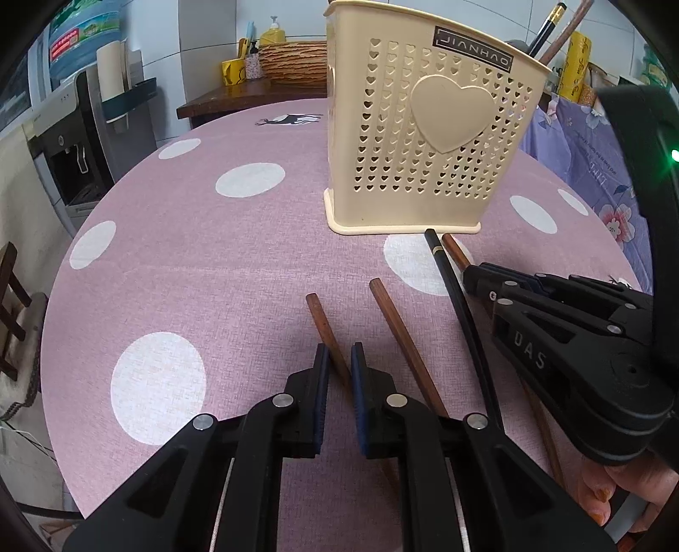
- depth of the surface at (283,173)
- about 9.3in
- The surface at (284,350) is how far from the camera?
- about 5.1in
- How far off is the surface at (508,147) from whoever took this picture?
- about 5.2in
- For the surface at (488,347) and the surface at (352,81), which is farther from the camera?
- the surface at (488,347)
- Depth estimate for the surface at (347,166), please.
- about 5.6in
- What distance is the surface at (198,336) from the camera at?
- about 5.1in
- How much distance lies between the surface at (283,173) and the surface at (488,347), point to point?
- about 9.1in
